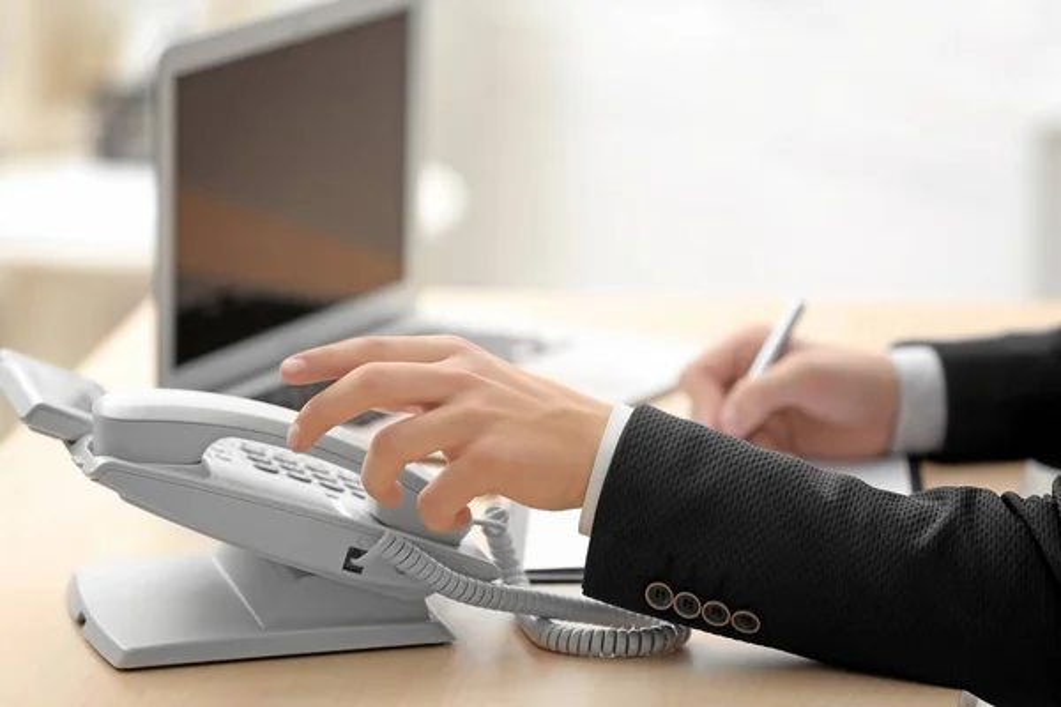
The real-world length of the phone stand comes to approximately 0.2 m.
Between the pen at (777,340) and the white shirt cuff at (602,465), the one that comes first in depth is the white shirt cuff.
